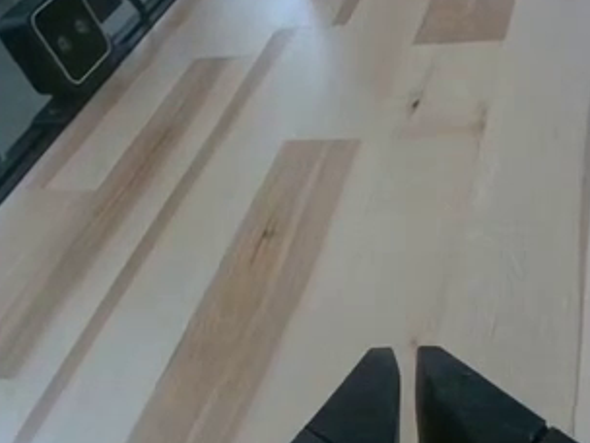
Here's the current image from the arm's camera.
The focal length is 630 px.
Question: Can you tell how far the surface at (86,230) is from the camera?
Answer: Somewhere near 292 mm.

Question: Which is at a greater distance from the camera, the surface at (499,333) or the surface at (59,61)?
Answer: I'd go with the surface at (59,61).

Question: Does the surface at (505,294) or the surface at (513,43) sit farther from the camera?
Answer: The surface at (513,43) is deeper.

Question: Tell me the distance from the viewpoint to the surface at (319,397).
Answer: That's 194 mm.

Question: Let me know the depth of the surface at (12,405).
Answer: Somewhere near 231 mm.

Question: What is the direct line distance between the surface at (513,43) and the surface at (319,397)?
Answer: 198 mm

